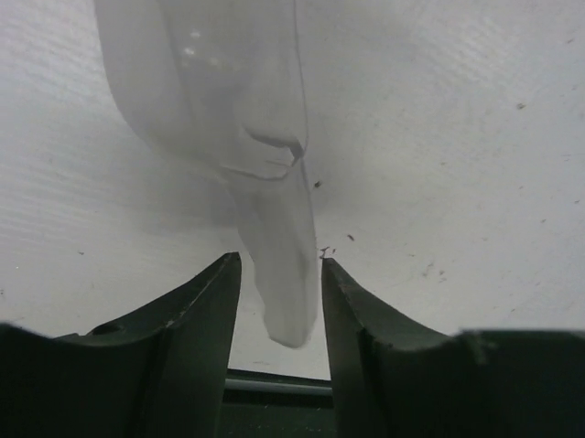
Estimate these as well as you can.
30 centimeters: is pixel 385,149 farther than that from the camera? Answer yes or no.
No
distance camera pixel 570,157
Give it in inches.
7.3 inches
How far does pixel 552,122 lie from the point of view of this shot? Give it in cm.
17.1 centimeters
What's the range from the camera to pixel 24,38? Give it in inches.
4.4 inches
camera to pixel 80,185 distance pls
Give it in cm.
14.3 centimeters
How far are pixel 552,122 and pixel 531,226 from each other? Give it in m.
0.066 meters
